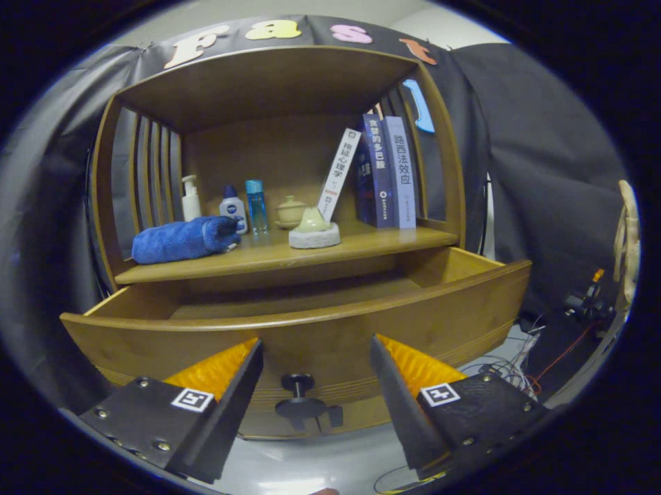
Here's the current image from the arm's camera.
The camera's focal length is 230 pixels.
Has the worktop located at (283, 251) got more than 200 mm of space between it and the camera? yep
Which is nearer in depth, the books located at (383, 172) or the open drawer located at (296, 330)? the open drawer
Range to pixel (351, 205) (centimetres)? 59.6 cm
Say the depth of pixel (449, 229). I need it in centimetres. 32.5 cm
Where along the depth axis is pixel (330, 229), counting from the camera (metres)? 0.318 m
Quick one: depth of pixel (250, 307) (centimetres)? 37.2 cm
